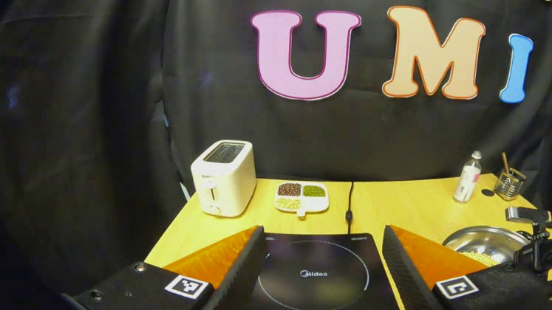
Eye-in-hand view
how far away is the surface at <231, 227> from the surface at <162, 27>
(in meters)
0.739 metres
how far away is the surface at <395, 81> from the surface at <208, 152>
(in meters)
0.559 metres
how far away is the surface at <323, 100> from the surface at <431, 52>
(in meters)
0.353 metres
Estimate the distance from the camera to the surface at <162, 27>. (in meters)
0.634 metres
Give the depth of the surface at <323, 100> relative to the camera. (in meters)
0.635 metres
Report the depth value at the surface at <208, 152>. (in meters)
0.631 metres
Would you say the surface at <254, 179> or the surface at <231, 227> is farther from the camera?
the surface at <254, 179>
